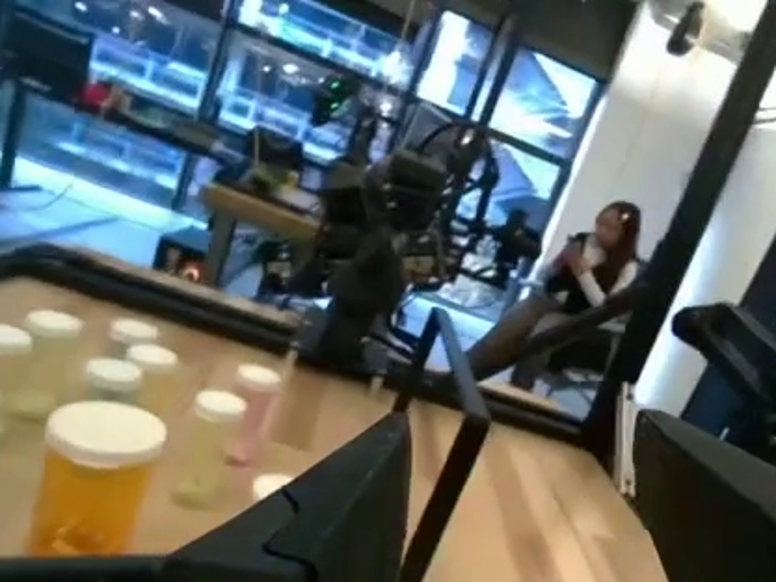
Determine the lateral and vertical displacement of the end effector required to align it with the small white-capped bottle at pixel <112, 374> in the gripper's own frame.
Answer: 7.8 in left, then 2.8 in down
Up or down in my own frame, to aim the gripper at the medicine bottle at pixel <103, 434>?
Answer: down
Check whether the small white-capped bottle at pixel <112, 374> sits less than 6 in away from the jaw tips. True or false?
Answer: false
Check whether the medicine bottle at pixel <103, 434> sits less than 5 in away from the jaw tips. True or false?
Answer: false
